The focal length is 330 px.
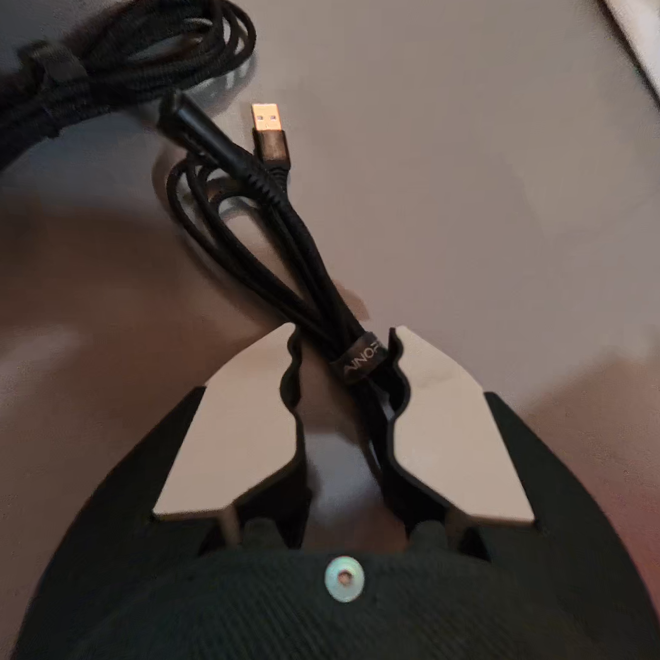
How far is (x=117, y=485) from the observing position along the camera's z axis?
68 millimetres

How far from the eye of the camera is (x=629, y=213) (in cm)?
20.9

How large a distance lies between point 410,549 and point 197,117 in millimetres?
141

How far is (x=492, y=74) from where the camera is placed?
20.8 cm

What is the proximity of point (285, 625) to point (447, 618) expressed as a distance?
0.022m

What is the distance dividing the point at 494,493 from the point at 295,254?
4.62 inches

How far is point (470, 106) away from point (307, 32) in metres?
0.098

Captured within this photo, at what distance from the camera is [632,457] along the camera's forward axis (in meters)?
0.170

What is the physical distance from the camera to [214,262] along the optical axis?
0.489 ft

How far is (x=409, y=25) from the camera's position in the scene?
201mm

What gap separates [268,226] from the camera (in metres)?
0.157

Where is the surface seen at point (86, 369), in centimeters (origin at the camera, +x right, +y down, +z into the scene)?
(-9.1, 1.6, 13.1)

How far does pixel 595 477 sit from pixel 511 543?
157 mm

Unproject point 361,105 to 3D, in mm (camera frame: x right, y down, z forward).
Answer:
(18, -117, 183)

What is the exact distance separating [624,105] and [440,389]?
278mm

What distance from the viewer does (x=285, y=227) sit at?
0.148 m

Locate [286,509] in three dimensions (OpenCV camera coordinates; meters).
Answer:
(-0.009, 0.040, 0.073)

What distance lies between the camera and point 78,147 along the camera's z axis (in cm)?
14.8
